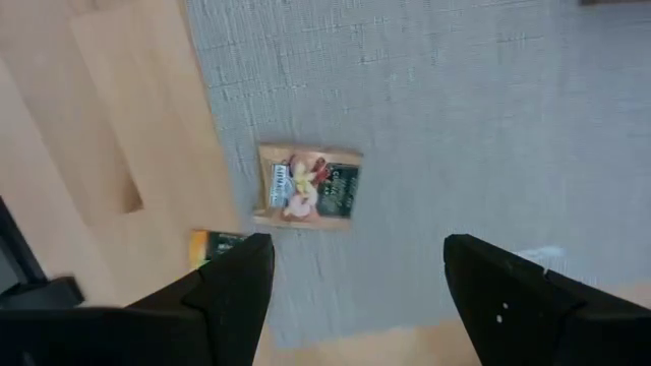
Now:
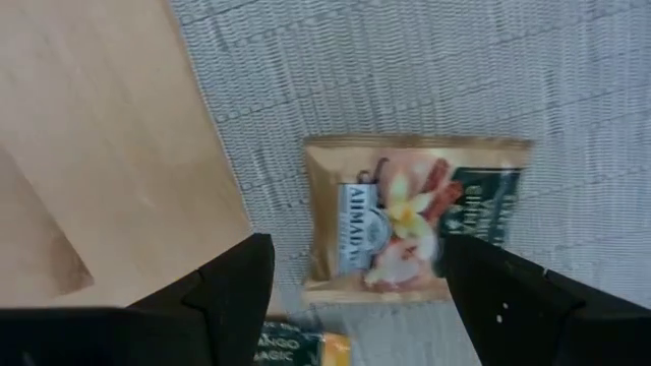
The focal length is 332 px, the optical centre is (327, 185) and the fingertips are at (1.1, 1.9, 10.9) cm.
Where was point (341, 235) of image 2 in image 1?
[272, 188]
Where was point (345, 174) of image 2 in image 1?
[275, 160]
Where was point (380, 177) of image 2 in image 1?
[291, 163]
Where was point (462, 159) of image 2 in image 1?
[331, 158]
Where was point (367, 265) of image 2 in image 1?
[284, 205]
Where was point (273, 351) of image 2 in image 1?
[226, 243]
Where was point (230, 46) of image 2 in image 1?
[228, 98]
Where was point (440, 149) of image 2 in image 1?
[321, 153]
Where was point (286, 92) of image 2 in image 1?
[252, 120]
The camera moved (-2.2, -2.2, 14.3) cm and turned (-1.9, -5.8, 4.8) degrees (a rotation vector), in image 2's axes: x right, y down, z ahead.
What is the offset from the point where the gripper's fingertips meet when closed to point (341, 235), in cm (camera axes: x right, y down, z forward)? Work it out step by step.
Same point in image 1: (272, 188)
Lens distortion: small
With the camera's turn undone = (272, 188) rotated by (1.9, 5.8, -4.8) degrees = (306, 180)
Parallax in y = 180 - 235 = -55 px
Pixels from centre = 180 - 185 = -5 px
Depth = (focal length * move down - pixels from centre * move ahead) / parallax = (332 * (-2.2) - (-5) * 14.3) / (-55) = (-730.4 - (-71.5)) / (-55) = -658.9 / (-55) = 12.0 cm
Right of the camera = (x - centre x) * depth / focal length = (341 - 327) * 12.0 / 332 = 0.5 cm
Down from the camera = (y - centre y) * depth / focal length = (235 - 185) * 12.0 / 332 = 1.8 cm
Offset = (right, down, depth) - fingertips = (0.5, 1.8, 12.0) - (1.1, 1.9, 10.9) = (-0.6, -0.1, 1.1) cm
Would the fingertips close on that exact spot? maybe
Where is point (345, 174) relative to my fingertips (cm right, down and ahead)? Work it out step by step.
Same point in image 1: (275, 160)
Lens distortion: small
With the camera's turn undone = (275, 160) rotated by (1.9, 5.8, -4.8) degrees = (307, 152)
Parallax in x = 307 - 345 = -38 px
Pixels from centre = 307 - 327 = -20 px
Depth = (focal length * move right - pixels from centre * move ahead) / parallax = (332 * (-2.2) - (-20) * 14.3) / (-38) = (-730.4 - (-286)) / (-38) = -444.4 / (-38) = 11.7 cm
Right of the camera = (x - centre x) * depth / focal length = (345 - 327) * 11.7 / 332 = 0.6 cm
Down from the camera = (y - centre y) * depth / focal length = (174 - 185) * 11.7 / 332 = -0.4 cm
Offset = (right, down, depth) - fingertips = (0.6, -0.4, 11.7) - (1.1, 1.9, 10.9) = (-0.5, -2.3, 0.8) cm
Would the fingertips close on that exact spot? no
